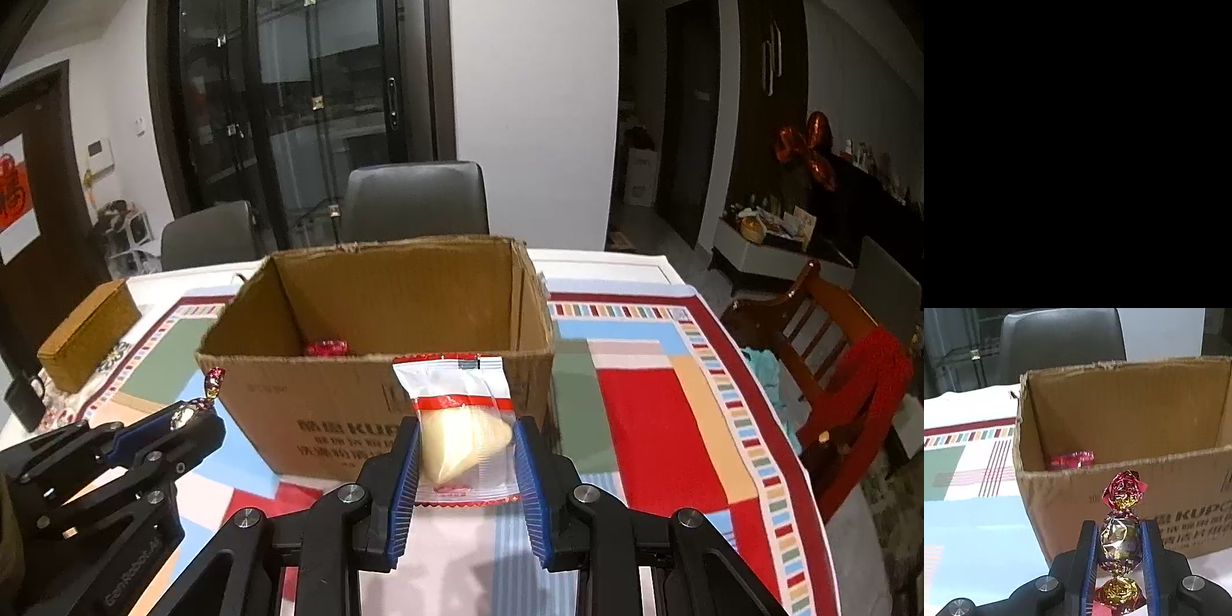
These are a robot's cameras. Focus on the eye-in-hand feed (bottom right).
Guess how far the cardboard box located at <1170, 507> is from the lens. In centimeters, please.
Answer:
From where the picture was taken, the cardboard box located at <1170, 507> is about 19.3 cm away.
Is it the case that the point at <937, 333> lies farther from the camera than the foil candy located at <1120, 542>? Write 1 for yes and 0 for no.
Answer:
1
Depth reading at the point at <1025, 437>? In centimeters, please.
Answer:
The distance from the camera to the point at <1025, 437> is 21.7 cm.
